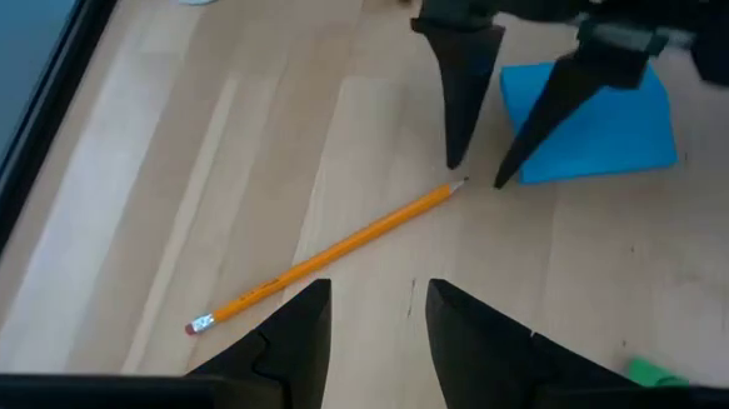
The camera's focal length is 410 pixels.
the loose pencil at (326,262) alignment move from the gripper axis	left by 1.4 cm, then down by 4.6 cm
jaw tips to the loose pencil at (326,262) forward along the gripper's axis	12.5 cm
